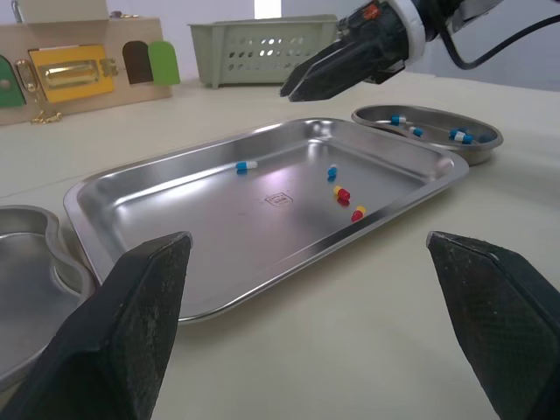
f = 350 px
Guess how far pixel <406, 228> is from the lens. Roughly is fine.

About 25 centimetres.

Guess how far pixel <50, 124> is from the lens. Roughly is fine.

About 51 centimetres.

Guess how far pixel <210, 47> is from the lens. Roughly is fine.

About 63 centimetres.

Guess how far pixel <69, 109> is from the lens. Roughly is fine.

About 54 centimetres.

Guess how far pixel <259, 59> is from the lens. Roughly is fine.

About 65 centimetres.

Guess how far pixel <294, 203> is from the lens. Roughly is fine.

About 28 centimetres.

